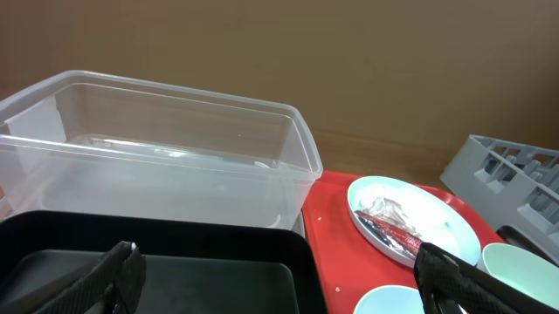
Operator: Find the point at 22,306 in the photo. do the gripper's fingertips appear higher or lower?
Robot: higher
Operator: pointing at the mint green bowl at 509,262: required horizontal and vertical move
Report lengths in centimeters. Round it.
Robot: right by 28 cm; down by 20 cm
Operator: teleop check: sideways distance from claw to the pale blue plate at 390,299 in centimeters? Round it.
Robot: right by 10 cm
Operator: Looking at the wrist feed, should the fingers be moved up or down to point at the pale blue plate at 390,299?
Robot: down
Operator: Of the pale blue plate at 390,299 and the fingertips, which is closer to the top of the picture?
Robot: the fingertips
